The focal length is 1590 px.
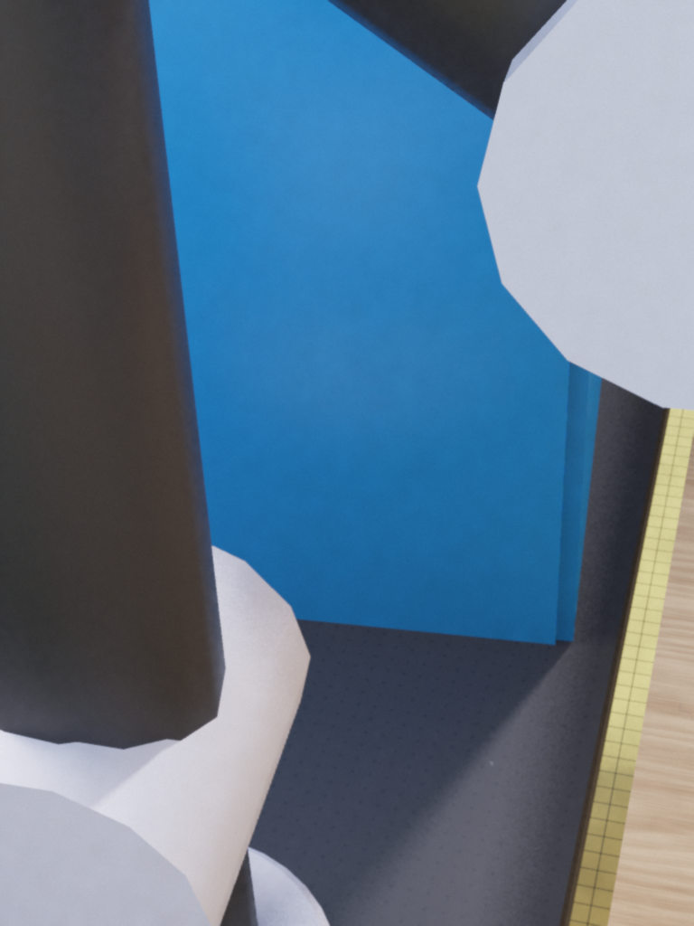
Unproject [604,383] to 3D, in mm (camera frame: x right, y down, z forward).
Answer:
(153, -47, 948)

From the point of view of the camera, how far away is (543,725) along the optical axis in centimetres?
73.8

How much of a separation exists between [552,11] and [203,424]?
1.440 feet

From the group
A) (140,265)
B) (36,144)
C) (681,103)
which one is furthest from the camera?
(140,265)

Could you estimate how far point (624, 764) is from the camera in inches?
60.44

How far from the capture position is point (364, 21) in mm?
341

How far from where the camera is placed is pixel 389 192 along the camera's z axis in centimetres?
64.1

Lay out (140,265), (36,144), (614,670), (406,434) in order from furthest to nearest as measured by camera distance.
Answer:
(614,670), (406,434), (140,265), (36,144)

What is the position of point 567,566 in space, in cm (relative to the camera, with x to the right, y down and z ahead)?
(10.4, 4.9, 75.1)

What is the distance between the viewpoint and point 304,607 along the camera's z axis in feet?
2.608

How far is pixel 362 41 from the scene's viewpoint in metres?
0.603

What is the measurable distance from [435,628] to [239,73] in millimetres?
299

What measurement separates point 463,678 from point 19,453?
0.406 meters

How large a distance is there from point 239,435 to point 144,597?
0.299 meters

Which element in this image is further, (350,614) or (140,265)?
(350,614)

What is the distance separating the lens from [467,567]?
0.758 m

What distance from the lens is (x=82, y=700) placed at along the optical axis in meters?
0.453

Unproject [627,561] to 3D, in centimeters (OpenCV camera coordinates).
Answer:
(14.5, 5.1, 82.4)

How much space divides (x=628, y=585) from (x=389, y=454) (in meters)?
0.165

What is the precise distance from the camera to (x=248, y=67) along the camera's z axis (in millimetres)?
618

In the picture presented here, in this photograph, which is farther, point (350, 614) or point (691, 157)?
point (350, 614)

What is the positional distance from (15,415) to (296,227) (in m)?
0.289

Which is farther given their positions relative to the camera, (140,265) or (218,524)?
(218,524)
